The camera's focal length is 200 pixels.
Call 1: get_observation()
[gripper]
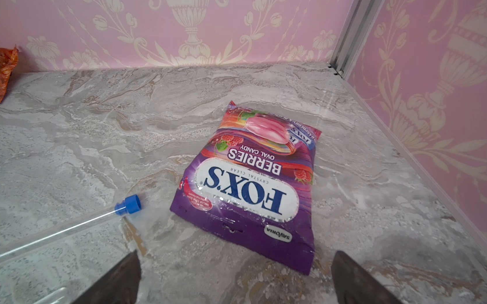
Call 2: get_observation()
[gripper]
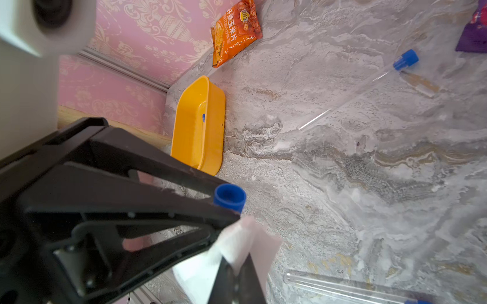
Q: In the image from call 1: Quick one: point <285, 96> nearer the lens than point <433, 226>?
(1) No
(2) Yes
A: (1)
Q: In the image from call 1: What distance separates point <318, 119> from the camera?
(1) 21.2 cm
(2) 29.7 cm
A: (2)
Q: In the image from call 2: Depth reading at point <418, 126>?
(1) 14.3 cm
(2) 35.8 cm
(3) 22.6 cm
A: (3)
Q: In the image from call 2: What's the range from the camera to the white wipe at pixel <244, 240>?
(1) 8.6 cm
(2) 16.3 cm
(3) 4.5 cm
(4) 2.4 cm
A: (1)
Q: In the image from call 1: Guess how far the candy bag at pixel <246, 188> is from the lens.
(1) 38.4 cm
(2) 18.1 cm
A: (2)
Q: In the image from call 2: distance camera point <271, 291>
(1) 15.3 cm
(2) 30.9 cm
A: (2)
